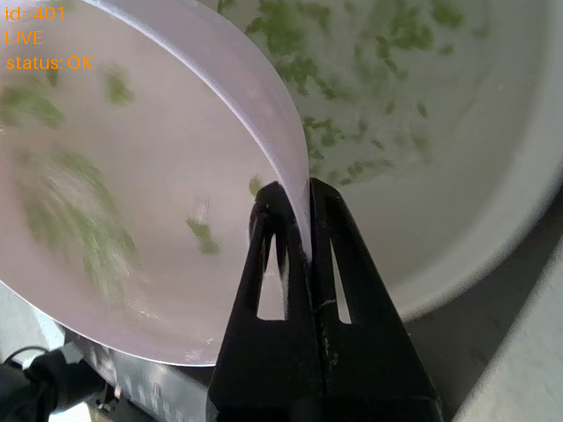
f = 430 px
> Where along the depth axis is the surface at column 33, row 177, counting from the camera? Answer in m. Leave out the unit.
0.184
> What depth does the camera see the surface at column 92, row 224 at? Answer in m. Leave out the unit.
0.197
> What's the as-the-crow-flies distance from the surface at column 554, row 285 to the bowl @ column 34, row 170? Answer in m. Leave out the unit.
0.338
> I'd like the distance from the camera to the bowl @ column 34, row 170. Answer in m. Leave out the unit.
0.184
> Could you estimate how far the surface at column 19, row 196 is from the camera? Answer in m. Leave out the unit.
0.183
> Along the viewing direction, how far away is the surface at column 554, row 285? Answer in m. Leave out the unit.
0.312
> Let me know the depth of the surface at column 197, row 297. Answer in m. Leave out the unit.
0.195
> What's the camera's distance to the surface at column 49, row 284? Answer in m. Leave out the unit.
0.188
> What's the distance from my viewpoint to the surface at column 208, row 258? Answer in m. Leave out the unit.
0.197
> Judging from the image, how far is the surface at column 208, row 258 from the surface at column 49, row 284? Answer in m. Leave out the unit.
0.073
